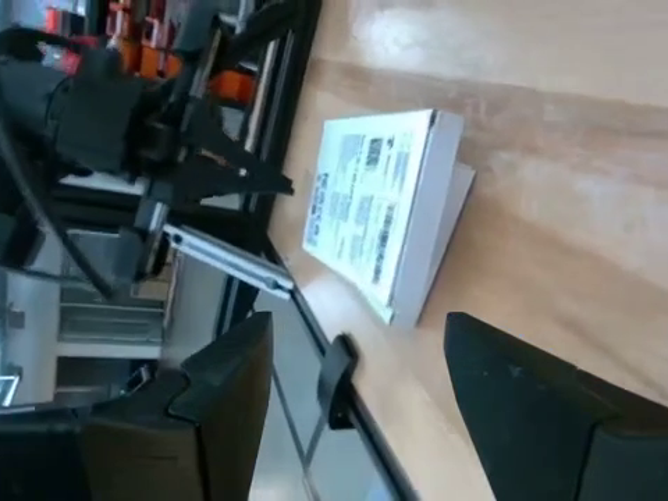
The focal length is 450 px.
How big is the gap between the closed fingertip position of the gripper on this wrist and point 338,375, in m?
0.191

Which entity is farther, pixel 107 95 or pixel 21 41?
pixel 21 41

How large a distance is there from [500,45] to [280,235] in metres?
0.293

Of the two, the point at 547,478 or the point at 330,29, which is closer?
the point at 547,478

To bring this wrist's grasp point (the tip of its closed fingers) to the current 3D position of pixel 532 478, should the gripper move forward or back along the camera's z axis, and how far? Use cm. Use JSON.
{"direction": "back", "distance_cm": 3.7}

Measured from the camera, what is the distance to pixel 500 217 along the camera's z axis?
19.1cm

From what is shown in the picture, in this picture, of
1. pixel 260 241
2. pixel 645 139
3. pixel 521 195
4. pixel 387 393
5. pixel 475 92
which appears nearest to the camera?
pixel 645 139

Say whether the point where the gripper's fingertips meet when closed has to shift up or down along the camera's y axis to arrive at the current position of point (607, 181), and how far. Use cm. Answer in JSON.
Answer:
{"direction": "up", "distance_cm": 4.2}

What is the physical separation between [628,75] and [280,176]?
197 mm

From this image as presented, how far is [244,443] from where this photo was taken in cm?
7.9

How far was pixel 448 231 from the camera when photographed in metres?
0.212

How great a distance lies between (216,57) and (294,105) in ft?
0.567

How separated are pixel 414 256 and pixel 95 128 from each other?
171 millimetres

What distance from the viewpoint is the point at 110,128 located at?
0.225 m

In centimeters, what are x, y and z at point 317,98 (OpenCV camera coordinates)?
(-1.5, -13.6, 40.3)

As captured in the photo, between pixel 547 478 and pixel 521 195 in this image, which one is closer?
pixel 547 478

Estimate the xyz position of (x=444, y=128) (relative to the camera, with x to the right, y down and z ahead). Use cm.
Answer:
(4.5, -5.0, 18.6)

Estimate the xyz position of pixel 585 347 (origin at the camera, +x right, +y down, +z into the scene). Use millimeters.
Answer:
(83, 32, 151)

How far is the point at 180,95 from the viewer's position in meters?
0.269

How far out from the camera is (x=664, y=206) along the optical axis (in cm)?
13.4

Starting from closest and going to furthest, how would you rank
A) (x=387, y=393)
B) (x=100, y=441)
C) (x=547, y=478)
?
(x=100, y=441) → (x=547, y=478) → (x=387, y=393)

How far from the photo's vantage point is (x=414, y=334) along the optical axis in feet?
0.776

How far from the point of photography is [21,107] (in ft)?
0.832

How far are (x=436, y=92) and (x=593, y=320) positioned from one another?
14.5cm

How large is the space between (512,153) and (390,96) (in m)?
0.120

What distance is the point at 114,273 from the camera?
27.0cm

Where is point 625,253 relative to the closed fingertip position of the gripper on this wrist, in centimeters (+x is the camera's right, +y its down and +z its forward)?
(8.4, -1.8, 3.3)
